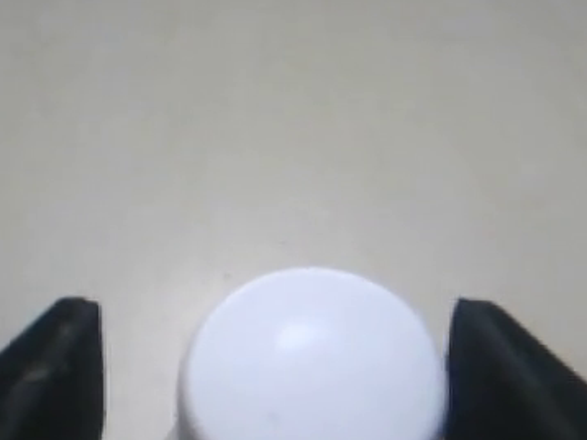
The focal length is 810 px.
Q1. how far should the hand go to the side and up or down to be in front of the white cap at 310,396
A1. Right by 0.4 cm, then down by 0.1 cm

Q2. How far is the white cap at 310,396 from me, looking through this camera?
Options: 8.1 cm | 11.3 cm
A2. 11.3 cm

